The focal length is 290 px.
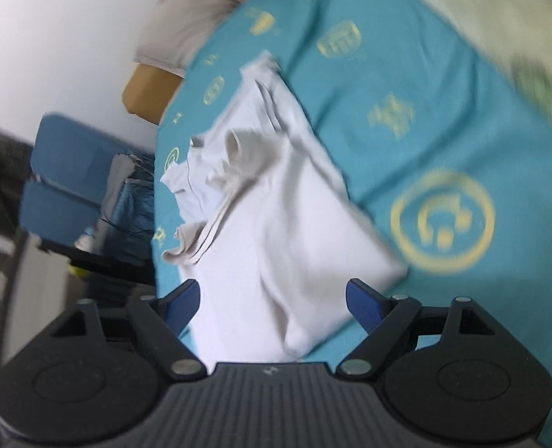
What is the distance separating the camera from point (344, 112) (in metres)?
0.291

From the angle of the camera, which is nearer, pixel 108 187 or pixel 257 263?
pixel 257 263

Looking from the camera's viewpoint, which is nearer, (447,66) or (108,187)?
(447,66)

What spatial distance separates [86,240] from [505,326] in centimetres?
154.0

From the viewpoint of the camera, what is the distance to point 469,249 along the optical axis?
6.44 inches

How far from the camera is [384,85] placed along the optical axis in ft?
0.895

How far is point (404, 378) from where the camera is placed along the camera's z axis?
5.1cm

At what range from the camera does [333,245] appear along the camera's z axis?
21.7cm

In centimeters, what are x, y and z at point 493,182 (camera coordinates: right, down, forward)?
(15.3, -2.7, 16.1)

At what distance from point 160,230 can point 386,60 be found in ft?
1.731

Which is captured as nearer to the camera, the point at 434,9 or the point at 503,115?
the point at 503,115

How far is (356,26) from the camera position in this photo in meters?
0.346

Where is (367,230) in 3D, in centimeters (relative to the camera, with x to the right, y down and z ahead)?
(6.9, 0.5, 21.3)

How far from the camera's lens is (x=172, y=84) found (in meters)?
0.959

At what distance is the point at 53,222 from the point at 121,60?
37.83 inches

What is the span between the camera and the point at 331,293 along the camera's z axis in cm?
19.8

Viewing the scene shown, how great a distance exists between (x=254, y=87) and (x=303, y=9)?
0.250 metres
